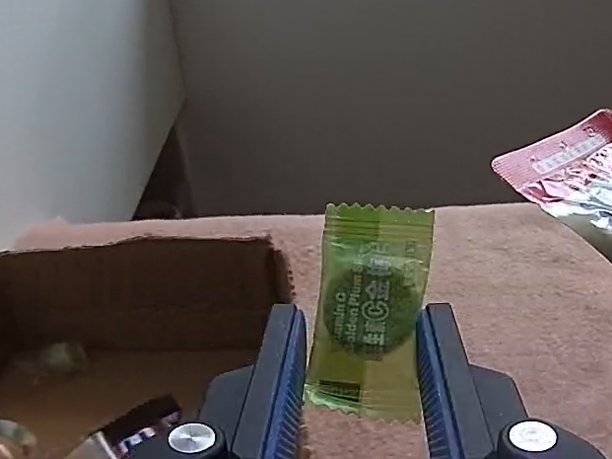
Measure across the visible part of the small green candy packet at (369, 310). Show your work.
Actual size ≈ 4.7 cm
Endpoints: (362, 417), (377, 206)
Size in pixels = sqrt((377 - 362)^2 + (417 - 206)^2) = 212 px
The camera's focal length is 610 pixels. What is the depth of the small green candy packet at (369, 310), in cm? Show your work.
Distance from the camera = focal length * actual size / size in pixels = 610 * 4.7 / 212 = 13.5 cm
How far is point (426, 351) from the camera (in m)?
0.108
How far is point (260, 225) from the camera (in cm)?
36.4
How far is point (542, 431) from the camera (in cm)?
7.9
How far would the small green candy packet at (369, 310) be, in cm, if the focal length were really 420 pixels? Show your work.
Distance from the camera = focal length * actual size / size in pixels = 420 * 4.7 / 212 = 9.3 cm
